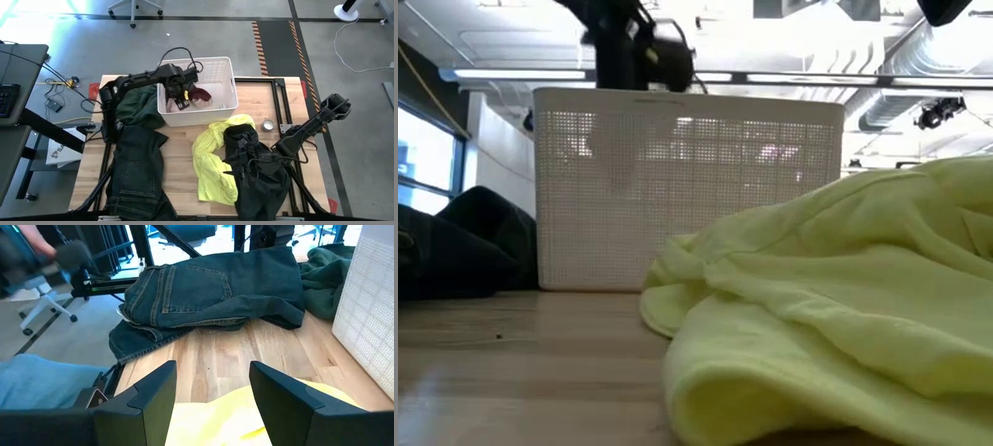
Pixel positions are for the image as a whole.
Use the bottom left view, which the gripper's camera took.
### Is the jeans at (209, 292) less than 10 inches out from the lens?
no

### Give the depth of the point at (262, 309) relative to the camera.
17.0 inches

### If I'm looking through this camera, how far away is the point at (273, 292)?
18.4 inches

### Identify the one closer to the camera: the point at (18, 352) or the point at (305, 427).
the point at (305, 427)

